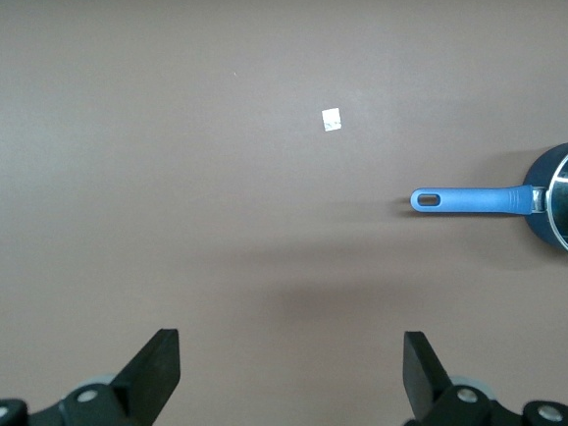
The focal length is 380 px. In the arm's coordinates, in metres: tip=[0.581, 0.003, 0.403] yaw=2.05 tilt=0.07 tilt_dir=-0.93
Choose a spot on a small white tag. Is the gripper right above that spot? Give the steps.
Small white tag: at (332, 124)
Where the gripper would land: (329, 208)
Offset right in the image ≈ 0.006 m
Offset up in the image ≈ 0.125 m
Image right, in the arm's axes = (cos(yaw), sin(yaw)) = (cos(2.05), sin(2.05)) = (-0.461, 0.887)
Image up, in the arm's axes = (-sin(yaw), cos(yaw)) = (-0.887, -0.461)
Move = offset right × image right + offset up × image up = 0.006 × (-0.461, 0.887) + 0.125 × (-0.887, -0.461) = (-0.114, -0.052) m
Target = tip + move = (0.581, 0.003) + (-0.114, -0.052) = (0.467, -0.049) m
Length of the move = √((-0.114)² + (-0.052)²) = 0.125 m
Lined up (within 0.02 m)? 0.125 ≥ 0.02, so no
